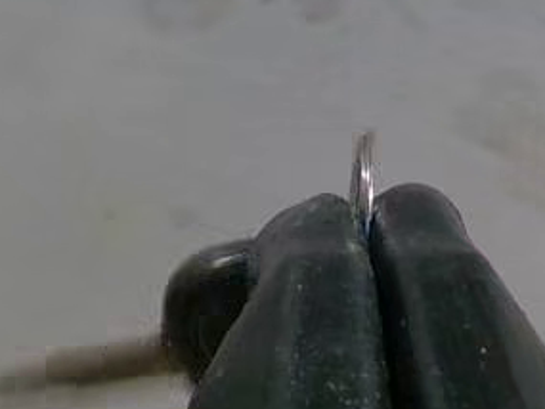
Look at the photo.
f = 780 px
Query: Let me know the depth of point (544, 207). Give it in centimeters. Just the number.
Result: 54.2
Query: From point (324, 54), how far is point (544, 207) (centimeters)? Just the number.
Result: 19.1
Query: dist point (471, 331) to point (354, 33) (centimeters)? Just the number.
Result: 50.5
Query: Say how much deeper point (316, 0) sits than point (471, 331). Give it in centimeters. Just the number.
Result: 48.7
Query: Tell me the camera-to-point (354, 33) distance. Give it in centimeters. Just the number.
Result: 55.0
